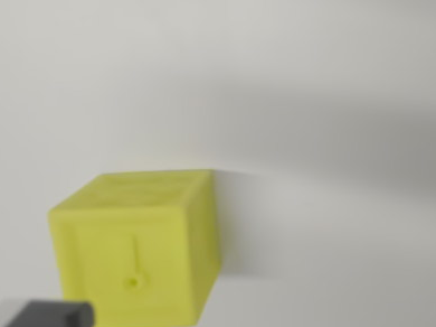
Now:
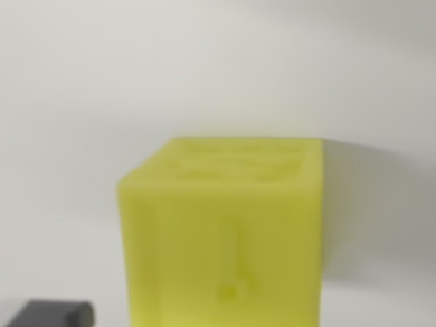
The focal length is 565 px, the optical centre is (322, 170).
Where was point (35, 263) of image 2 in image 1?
[10, 272]
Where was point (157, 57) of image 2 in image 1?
[85, 120]
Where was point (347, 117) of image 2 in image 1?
[225, 154]
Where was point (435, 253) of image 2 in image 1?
[300, 249]
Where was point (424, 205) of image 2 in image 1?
[288, 215]
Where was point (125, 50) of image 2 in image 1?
[63, 117]
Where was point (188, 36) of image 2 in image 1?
[106, 104]
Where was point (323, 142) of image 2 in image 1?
[211, 172]
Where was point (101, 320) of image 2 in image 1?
hidden
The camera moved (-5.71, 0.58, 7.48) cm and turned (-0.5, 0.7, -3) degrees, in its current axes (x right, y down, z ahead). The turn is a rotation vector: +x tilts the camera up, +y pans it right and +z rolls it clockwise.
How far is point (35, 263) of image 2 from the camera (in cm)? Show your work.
In image 1: (10, 272)
Lens distortion: small
With the camera's turn undone = (10, 272) rotated by (0.5, -0.7, 3) degrees = (-3, 251)
Disparity in x = -3 - 35 = -38 px
Pixels from centre = -3 - 322 = -325 px
Depth = (focal length * move right - pixels from centre * move ahead) / disparity = (565 * (-5.71) - (-325) * 7.48) / (-38) = (-3226.15 - (-2431)) / (-38) = -795.15 / (-38) = 20.9 cm
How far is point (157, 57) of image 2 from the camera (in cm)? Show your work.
In image 1: (85, 120)
Lens distortion: small
With the camera's turn undone = (85, 120) rotated by (0.5, -0.7, 3) degrees = (80, 102)
Disparity in x = 80 - 157 = -77 px
Pixels from centre = 80 - 322 = -242 px
Depth = (focal length * move right - pixels from centre * move ahead) / disparity = (565 * (-5.71) - (-242) * 7.48) / (-77) = (-3226.15 - (-1810.16)) / (-77) = -1415.99 / (-77) = 18.4 cm
